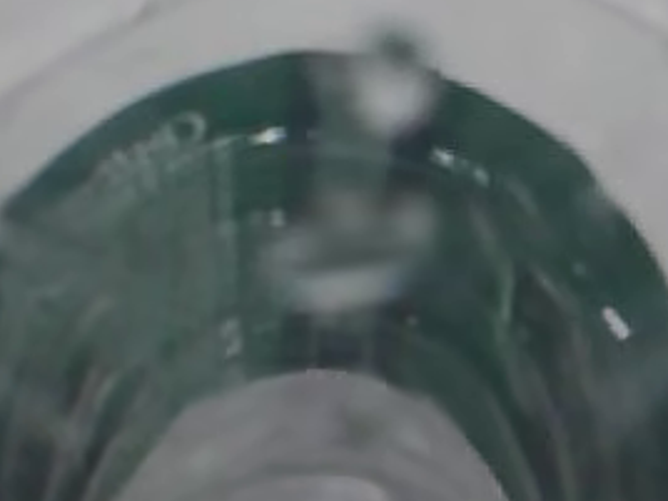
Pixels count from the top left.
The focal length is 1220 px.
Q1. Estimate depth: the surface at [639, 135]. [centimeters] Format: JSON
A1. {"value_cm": 23.6}

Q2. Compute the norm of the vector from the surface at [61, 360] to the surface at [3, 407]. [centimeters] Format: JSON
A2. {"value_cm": 1.1}

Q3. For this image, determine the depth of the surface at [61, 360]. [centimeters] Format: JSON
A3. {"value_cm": 11.0}

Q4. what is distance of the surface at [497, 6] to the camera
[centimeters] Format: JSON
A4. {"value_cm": 26.4}

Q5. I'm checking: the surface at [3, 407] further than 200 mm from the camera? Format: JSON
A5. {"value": false}

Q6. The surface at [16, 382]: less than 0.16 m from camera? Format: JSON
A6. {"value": true}

